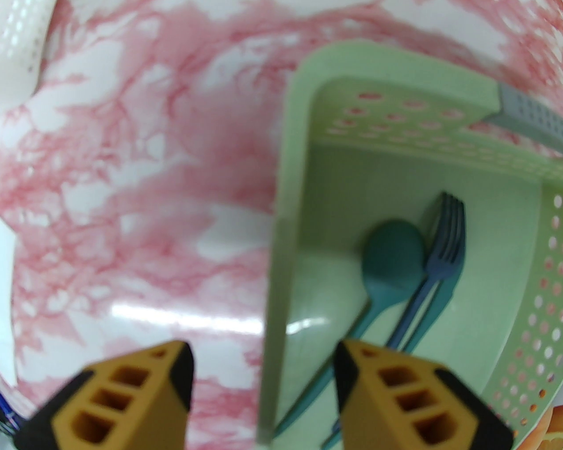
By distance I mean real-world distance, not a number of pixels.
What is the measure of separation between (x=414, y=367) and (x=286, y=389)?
126 millimetres

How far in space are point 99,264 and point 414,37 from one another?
23.5cm

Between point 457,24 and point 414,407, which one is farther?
point 457,24

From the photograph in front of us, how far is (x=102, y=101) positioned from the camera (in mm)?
136

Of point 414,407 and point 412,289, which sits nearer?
point 414,407

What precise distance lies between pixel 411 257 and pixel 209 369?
0.448 feet

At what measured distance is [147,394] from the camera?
0.06m

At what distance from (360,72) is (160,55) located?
0.13 m

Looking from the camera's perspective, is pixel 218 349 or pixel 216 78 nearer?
pixel 216 78

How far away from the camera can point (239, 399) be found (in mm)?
170

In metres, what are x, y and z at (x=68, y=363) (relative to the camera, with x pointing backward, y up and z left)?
(-0.165, -0.115, 0.167)

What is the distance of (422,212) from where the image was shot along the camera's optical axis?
0.15 m

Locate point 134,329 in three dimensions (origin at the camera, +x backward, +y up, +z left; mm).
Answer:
(-159, -67, 91)

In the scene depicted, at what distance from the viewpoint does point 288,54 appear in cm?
13.6

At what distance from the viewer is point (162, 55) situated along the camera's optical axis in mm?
133

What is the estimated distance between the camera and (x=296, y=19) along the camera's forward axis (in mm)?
132

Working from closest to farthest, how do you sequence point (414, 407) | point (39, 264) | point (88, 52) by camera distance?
point (414, 407), point (88, 52), point (39, 264)

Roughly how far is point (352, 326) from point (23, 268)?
0.23 meters

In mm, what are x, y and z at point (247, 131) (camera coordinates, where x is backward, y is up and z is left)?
(-143, 47, 17)

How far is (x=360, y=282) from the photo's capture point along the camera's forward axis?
0.15 m

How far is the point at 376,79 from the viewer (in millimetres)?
62

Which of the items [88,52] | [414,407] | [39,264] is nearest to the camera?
[414,407]
